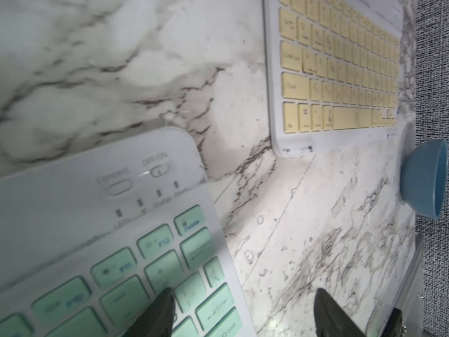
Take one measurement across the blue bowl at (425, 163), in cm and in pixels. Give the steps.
Physical size ≈ 10.6 cm
Edge pixels: (419, 214), (427, 141)
Size in pixels = sqrt((427 - 419)^2 + (214 - 141)^2) = 73 px
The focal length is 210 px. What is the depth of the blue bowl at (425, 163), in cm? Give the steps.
Depth = focal length * physical size / size in pixels = 210 * 10.6 / 73 = 30.5 cm
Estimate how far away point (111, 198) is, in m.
0.074
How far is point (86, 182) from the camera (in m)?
0.069
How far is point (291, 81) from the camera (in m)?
0.128
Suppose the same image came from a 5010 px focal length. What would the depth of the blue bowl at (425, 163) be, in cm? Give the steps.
Depth = focal length * physical size / size in pixels = 5010 * 10.6 / 73 = 727.5 cm
